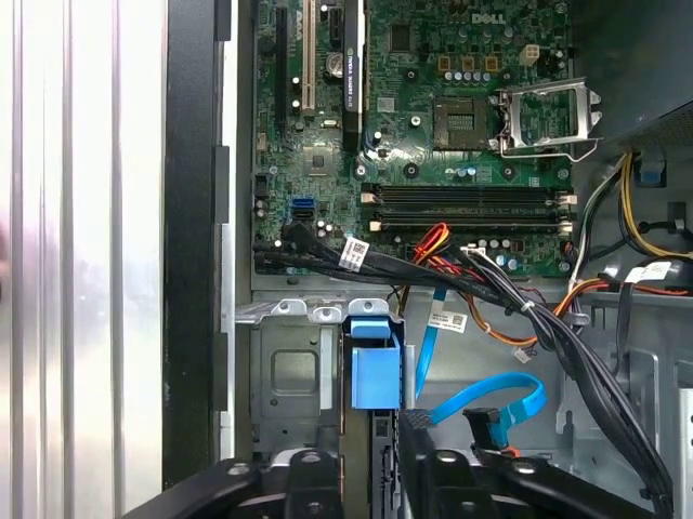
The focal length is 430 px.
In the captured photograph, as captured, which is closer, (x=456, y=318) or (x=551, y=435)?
(x=456, y=318)

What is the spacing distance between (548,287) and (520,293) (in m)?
0.09

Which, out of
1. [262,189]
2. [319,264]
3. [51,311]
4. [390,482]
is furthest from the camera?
[51,311]

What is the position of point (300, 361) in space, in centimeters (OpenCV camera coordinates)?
(-3.4, 7.7, 33.8)

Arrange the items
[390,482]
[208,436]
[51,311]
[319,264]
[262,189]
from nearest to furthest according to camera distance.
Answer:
[208,436] → [390,482] → [319,264] → [262,189] → [51,311]

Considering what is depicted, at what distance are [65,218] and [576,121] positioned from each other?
400mm

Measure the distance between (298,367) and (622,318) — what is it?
224mm

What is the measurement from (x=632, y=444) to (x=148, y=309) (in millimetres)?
332

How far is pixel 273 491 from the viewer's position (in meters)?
0.11

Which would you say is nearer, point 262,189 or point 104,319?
point 262,189

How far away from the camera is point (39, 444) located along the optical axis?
0.34 meters

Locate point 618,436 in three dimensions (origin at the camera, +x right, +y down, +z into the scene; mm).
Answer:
(141, 88, 218)

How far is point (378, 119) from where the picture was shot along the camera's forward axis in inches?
13.01

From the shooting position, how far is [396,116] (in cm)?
33.1

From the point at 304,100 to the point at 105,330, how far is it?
23.8cm

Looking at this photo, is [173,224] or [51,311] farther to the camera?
[51,311]

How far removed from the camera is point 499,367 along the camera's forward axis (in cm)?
34.4

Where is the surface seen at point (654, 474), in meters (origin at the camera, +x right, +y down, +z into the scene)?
(0.154, 0.104, 0.211)

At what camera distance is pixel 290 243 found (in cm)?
30.5

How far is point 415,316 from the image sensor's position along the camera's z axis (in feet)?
1.12

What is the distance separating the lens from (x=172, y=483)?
0.545 ft

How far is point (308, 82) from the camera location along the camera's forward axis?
31.8 cm
